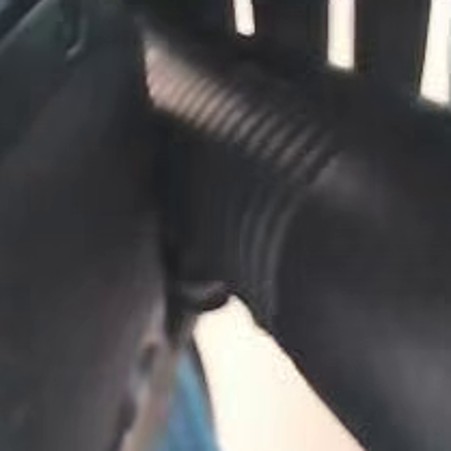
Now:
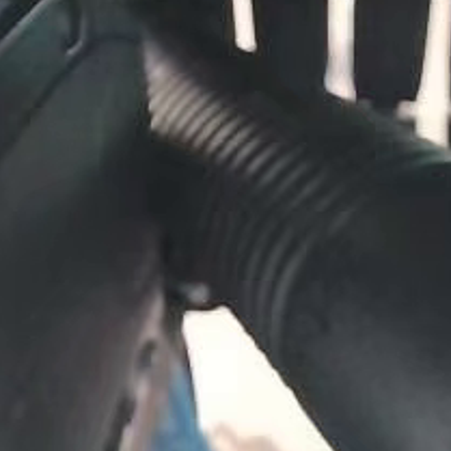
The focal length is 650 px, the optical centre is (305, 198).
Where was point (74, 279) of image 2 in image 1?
on the gripper
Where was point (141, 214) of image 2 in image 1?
on the gripper
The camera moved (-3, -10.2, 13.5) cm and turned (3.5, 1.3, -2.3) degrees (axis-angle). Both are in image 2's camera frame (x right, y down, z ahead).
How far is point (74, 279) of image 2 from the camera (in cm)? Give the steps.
Match in image 1: it moves with the camera, so can't triangulate
Depth by eye ≈ 7.2 cm
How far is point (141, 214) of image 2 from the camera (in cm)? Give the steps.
Match in image 1: it moves with the camera, so can't triangulate
Depth by eye ≈ 8.1 cm
